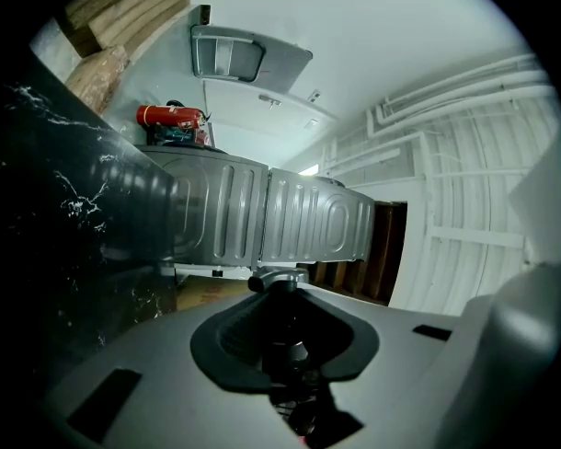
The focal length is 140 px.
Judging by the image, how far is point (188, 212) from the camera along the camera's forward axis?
0.523 meters

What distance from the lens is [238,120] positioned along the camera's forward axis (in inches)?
82.34

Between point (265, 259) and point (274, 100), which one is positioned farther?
point (274, 100)

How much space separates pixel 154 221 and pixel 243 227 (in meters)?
0.422

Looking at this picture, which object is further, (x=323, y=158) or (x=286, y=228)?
(x=323, y=158)

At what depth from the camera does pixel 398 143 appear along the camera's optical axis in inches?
46.78

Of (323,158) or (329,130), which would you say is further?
(323,158)

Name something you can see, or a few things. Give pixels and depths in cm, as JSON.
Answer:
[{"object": "grey ribbed appliance", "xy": [265, 217], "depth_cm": 65.3}]

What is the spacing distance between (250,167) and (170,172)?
1.163ft

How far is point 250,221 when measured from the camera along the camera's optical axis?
2.060ft

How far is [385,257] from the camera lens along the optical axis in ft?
4.676

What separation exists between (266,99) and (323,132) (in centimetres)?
122.2

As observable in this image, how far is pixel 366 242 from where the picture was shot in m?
0.950

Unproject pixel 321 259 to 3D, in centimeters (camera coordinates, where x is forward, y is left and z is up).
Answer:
(80.4, -24.7, -20.9)

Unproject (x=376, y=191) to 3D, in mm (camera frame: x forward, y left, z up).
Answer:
(1562, -1246, 423)

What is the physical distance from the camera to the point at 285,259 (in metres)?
0.714

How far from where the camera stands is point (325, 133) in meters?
2.302

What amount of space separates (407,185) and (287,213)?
1.500 metres
